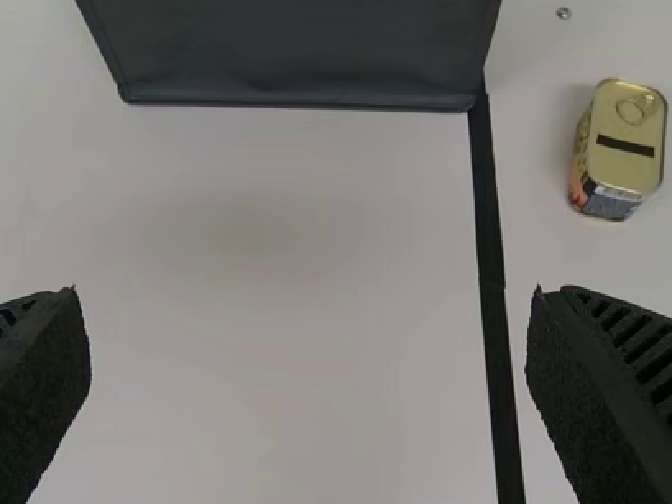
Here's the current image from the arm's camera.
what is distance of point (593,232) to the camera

48.9cm.

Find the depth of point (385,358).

44.7cm.

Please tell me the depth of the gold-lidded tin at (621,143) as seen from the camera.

46.7cm.

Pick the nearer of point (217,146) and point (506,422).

Point (506,422).

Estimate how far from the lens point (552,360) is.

10.2cm.

